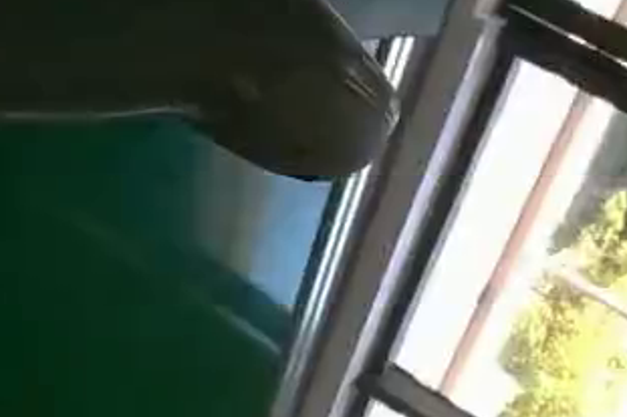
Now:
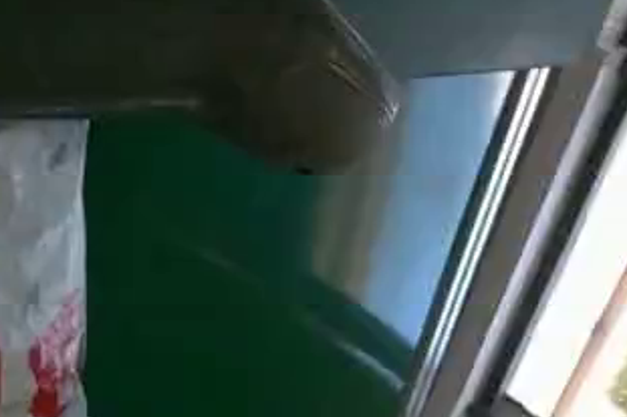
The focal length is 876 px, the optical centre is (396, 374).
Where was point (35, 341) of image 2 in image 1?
out of view
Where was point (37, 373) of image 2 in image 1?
out of view
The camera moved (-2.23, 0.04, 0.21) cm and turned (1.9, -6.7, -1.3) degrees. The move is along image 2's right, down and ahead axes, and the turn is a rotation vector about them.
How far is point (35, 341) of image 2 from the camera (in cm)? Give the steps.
Match in image 1: out of view, so can't triangulate
Estimated depth ≈ 39.3 cm
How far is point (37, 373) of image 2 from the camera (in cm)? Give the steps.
Match in image 1: out of view, so can't triangulate
Estimated depth ≈ 40.3 cm
